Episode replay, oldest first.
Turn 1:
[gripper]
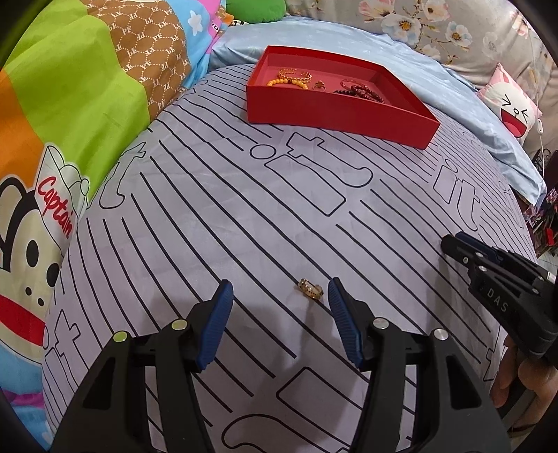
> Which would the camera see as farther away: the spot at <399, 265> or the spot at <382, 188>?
The spot at <382, 188>
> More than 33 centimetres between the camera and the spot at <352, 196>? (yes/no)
No
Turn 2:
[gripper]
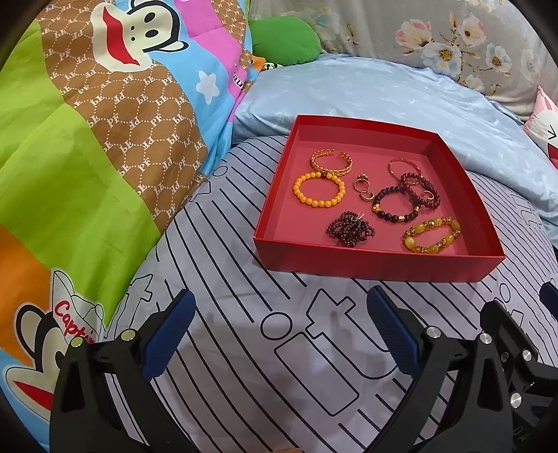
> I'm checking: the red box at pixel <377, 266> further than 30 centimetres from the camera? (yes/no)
No
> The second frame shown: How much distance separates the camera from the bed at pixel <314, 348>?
14.8 centimetres
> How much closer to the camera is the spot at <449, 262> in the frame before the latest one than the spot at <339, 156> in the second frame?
14.6 centimetres
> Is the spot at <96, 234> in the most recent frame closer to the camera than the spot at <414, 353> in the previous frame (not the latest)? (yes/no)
No
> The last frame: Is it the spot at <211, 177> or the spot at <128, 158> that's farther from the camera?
The spot at <211, 177>
